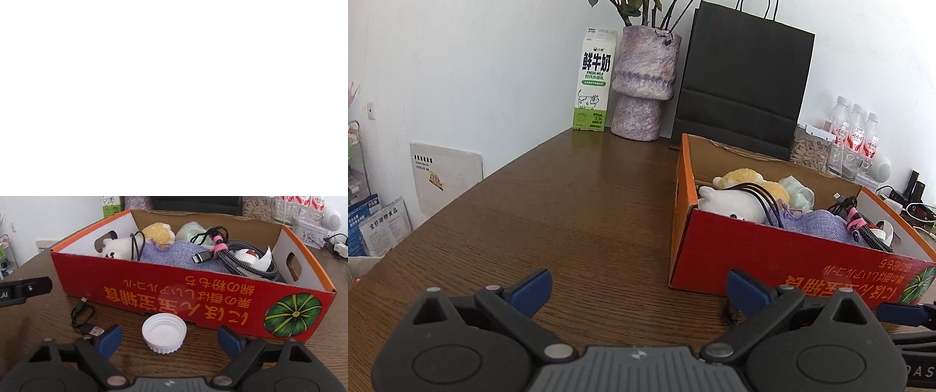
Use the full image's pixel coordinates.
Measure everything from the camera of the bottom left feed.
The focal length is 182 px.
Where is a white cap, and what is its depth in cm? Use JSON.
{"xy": [164, 333], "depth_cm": 16.8}
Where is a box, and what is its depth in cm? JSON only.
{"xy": [170, 294], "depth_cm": 17.1}
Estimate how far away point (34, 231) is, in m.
0.970
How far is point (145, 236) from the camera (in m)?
0.267
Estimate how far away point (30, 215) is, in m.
0.904
